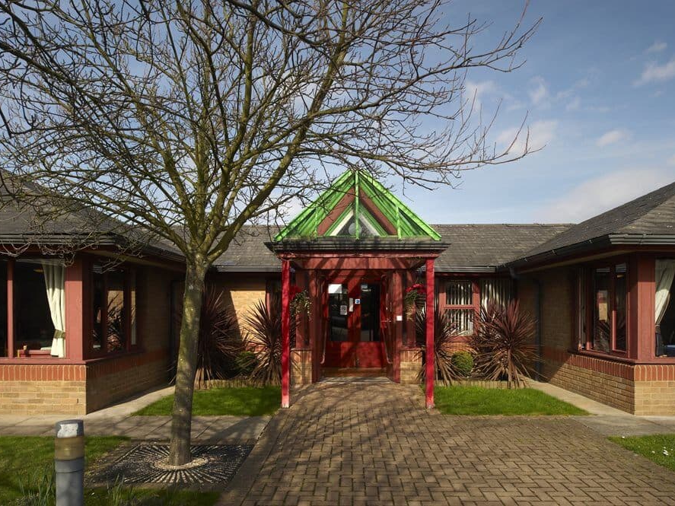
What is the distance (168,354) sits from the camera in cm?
1382

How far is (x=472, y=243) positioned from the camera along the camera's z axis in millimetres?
16713

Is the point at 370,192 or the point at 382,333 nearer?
the point at 370,192

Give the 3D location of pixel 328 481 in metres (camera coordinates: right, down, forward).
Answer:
(-0.10, 2.49, 6.05)

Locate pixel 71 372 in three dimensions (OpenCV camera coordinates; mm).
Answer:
(-4525, 2031, 9494)

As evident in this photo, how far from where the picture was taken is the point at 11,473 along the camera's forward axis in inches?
244

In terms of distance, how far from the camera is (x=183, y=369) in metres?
6.75

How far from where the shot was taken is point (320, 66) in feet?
21.8

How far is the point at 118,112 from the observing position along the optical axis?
4.95 m

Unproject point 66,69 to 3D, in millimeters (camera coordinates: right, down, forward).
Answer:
(-2265, -1534, 4673)

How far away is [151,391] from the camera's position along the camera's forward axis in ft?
39.8

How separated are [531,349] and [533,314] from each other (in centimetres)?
160

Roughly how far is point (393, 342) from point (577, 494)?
736cm

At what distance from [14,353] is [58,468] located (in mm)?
7468

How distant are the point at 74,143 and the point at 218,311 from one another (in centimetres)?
719

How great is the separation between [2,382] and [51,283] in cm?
183

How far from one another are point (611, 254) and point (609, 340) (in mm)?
1820

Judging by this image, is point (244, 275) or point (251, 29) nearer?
point (251, 29)

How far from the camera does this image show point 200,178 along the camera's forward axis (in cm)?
667

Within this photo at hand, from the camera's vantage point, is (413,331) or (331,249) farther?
(413,331)

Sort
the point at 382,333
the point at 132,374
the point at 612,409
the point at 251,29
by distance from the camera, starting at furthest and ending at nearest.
the point at 382,333
the point at 132,374
the point at 612,409
the point at 251,29

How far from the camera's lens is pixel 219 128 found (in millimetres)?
7188

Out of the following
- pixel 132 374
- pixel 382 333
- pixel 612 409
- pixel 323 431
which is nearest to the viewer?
pixel 323 431
